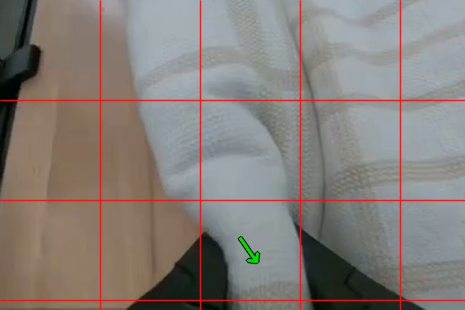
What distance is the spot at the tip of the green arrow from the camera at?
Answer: 7.6 cm
